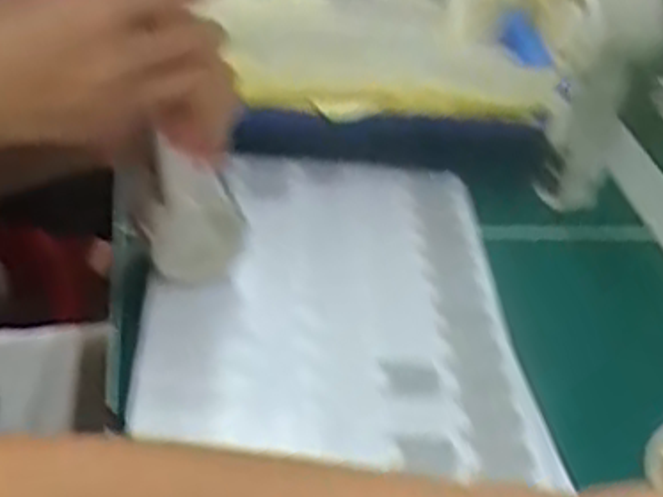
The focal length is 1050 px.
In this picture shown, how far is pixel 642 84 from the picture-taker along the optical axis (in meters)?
0.857

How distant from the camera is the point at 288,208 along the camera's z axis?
0.675m

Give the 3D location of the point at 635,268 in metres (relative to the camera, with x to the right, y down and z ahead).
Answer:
(0.203, 0.014, 0.700)

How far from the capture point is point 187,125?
0.524 metres

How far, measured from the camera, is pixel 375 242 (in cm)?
65.6

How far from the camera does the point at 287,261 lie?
620mm

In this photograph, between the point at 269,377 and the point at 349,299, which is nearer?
the point at 269,377

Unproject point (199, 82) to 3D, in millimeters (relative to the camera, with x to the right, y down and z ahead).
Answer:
(-61, -77, 490)

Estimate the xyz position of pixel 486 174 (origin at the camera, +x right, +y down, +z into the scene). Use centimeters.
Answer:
(11.8, -5.6, 80.1)

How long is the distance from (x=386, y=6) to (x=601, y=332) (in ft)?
1.163

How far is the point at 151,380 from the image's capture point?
1.751 feet

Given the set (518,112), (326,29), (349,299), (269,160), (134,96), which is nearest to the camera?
(134,96)

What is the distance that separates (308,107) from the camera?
0.690m

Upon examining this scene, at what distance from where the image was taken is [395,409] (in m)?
0.532

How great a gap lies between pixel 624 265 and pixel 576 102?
0.115 m

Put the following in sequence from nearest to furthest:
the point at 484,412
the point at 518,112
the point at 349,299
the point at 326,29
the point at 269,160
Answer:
the point at 484,412 → the point at 349,299 → the point at 269,160 → the point at 518,112 → the point at 326,29

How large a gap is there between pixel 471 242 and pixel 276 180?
0.137 metres

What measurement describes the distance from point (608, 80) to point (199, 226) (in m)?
0.289

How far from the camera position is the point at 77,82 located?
0.440m

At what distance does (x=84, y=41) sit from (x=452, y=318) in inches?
10.48

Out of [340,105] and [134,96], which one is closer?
[134,96]

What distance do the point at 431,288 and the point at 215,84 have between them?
0.624 ft

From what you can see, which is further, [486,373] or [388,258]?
[388,258]
